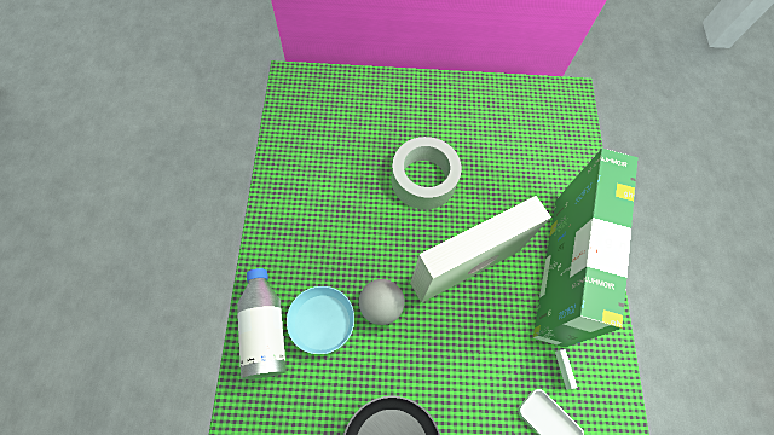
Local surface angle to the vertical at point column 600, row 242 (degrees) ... 90
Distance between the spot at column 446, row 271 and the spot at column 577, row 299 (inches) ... 6.3
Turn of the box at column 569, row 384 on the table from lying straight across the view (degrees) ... 80
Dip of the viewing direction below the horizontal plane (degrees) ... 67
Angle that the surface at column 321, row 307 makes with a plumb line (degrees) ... 90
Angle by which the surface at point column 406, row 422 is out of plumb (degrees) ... 89
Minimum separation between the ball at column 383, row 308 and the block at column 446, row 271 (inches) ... 1.0
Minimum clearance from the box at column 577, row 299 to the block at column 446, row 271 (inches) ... 1.7
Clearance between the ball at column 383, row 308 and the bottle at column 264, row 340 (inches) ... 4.4
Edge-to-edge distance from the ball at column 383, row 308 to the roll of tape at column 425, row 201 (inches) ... 5.6
